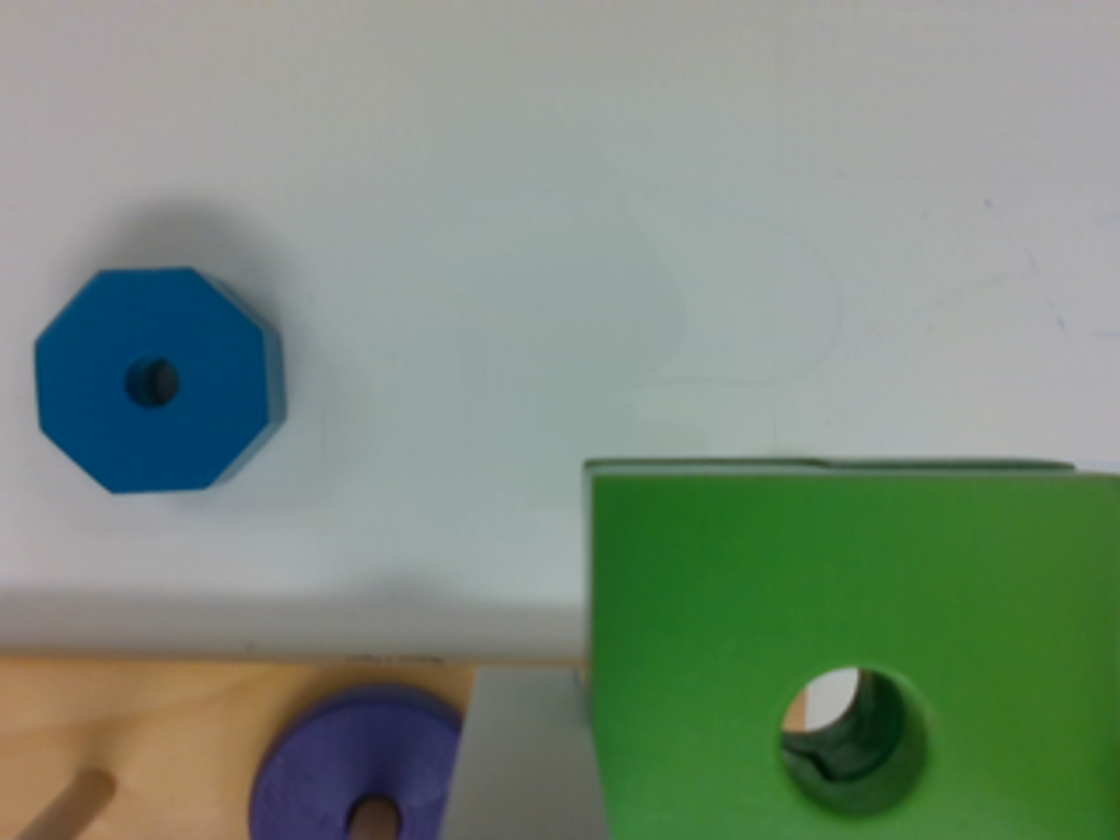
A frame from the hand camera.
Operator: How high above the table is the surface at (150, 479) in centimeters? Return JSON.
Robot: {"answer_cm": 2.7}
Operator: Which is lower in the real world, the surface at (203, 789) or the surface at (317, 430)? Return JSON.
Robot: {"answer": "surface at (317, 430)"}
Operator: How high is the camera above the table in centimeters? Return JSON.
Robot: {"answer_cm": 36.9}
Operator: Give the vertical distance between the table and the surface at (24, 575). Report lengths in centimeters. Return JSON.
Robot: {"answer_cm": 0.0}
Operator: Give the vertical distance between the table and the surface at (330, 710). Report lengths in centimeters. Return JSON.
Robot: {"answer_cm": 4.1}
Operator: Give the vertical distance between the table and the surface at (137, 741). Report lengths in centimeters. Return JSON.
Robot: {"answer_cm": 2.1}
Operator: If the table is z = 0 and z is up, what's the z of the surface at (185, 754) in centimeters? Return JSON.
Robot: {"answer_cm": 2.1}
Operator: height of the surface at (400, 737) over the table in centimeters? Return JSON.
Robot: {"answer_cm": 4.1}
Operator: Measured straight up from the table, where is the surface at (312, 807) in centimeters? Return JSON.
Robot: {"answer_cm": 4.1}
